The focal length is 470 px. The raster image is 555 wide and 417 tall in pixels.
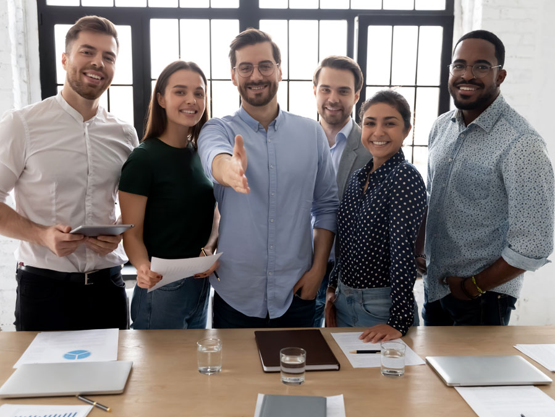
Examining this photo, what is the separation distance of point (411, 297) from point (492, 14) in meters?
2.87

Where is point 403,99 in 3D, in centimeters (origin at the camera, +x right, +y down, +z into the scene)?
(49, -43, 184)

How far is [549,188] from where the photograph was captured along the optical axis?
5.77 ft

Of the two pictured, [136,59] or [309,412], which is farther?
[136,59]

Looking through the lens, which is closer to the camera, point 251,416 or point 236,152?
point 251,416

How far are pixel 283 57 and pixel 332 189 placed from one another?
2.25 metres

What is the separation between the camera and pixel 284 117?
2.01 m

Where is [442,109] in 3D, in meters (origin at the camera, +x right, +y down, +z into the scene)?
(1.43, -0.86, 4.05)

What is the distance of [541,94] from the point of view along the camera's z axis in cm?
363

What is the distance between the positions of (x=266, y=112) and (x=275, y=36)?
2.21 m

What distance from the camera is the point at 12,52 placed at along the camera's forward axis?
11.4 feet

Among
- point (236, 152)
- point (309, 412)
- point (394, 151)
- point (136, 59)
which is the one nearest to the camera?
point (309, 412)

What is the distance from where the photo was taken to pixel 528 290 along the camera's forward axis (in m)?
3.76

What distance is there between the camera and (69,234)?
1.71 m

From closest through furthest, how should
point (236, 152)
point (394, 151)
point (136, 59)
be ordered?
point (236, 152), point (394, 151), point (136, 59)

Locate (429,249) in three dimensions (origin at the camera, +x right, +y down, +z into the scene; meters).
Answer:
(0.67, 0.18, 2.07)

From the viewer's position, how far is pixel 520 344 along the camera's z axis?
5.28ft

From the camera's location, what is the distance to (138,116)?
3.87m

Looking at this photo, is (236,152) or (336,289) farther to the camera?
(336,289)

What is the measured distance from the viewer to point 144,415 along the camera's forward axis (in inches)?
45.2

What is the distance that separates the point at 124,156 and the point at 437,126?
1477 millimetres

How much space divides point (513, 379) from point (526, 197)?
73 centimetres

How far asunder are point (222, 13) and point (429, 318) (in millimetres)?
2950
